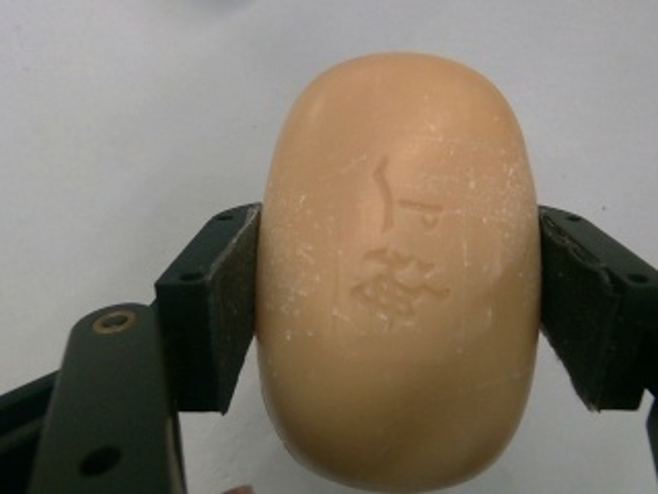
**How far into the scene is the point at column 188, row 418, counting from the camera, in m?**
0.161 m.

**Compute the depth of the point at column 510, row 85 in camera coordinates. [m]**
0.186 m.

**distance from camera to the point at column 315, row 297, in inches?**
3.0 in.

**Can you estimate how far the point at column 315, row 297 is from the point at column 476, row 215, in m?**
0.031 m.

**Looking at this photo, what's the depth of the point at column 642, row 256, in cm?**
16.4 cm.

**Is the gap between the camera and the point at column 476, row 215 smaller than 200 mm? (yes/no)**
Yes.

